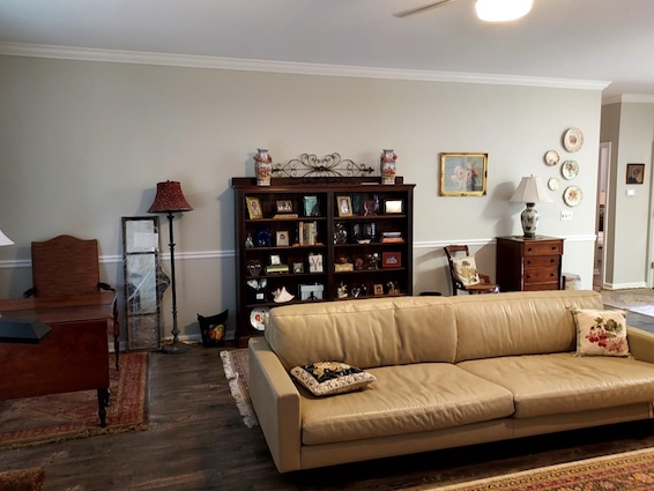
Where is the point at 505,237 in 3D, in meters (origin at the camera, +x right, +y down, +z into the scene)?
(2.05, -0.09, 5.76)

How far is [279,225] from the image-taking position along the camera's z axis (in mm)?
5013

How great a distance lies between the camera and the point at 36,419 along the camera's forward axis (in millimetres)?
3211

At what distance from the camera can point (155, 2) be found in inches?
129

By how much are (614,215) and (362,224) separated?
411 centimetres

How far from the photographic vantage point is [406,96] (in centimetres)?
536

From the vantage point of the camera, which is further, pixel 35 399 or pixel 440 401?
pixel 35 399

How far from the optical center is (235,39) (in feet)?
13.5

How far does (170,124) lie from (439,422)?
3606 mm

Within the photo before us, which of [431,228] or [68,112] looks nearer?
[68,112]

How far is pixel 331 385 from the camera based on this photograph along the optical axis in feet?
8.35

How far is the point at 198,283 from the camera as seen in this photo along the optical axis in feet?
16.1

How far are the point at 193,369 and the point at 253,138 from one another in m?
2.26

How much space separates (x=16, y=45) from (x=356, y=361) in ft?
12.6

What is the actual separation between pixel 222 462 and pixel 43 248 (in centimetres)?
275

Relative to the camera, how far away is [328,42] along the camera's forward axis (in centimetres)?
421

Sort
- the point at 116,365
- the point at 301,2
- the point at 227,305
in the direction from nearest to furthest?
the point at 301,2
the point at 116,365
the point at 227,305

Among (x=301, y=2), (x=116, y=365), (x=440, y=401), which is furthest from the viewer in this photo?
(x=116, y=365)

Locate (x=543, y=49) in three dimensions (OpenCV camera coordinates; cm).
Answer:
(195, -177, 450)

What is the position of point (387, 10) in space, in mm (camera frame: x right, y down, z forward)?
(427, -1652, 3499)

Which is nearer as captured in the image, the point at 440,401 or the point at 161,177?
the point at 440,401

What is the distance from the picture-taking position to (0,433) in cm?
302

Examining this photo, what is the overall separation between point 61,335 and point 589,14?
4.13 metres
